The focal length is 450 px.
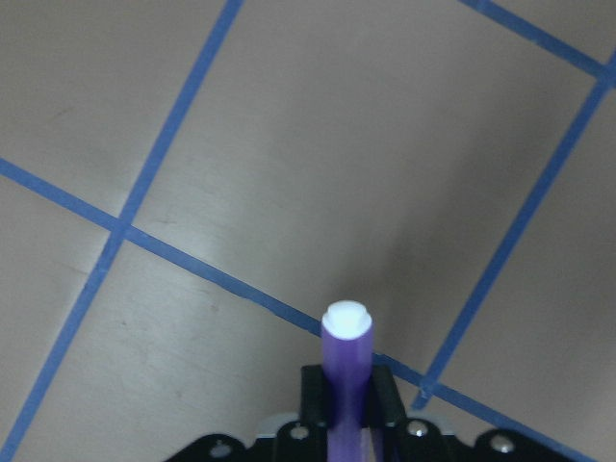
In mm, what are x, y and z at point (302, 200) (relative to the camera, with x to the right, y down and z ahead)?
(-6, -23, 315)

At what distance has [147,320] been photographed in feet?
1.047

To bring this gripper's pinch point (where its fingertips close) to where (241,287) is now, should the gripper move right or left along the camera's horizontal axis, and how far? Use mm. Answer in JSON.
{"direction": "left", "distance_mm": 62}

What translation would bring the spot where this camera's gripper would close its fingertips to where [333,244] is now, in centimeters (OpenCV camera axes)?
(0.4, -4.9, 15.7)

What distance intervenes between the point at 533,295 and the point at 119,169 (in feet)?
1.008

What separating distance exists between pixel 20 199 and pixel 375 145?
0.253m

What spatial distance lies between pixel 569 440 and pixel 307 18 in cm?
35.7

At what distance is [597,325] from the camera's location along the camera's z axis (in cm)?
32.2

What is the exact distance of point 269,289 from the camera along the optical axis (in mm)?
319

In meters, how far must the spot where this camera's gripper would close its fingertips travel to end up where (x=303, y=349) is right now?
0.164

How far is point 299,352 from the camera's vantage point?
322mm

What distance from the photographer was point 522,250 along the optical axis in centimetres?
31.8

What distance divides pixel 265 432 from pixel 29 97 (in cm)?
30.3

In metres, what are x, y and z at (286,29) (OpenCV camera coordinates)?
(-0.017, -0.140, 0.307)

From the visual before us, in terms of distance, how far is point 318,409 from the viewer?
12.8 cm

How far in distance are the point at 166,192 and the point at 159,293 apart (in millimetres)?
72

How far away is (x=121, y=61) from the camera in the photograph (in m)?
0.308

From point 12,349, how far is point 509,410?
1.190ft

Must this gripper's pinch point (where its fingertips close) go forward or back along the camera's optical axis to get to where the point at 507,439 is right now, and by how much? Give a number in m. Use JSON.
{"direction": "back", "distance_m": 0.056}

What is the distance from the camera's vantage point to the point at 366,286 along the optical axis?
0.319 metres

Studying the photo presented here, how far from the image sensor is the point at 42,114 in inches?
12.19

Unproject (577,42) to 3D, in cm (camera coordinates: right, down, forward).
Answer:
(18.5, -13.2, 30.9)

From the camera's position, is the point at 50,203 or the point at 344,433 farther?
the point at 50,203

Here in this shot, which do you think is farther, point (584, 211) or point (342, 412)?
point (584, 211)

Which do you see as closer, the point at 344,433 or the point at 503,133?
the point at 344,433
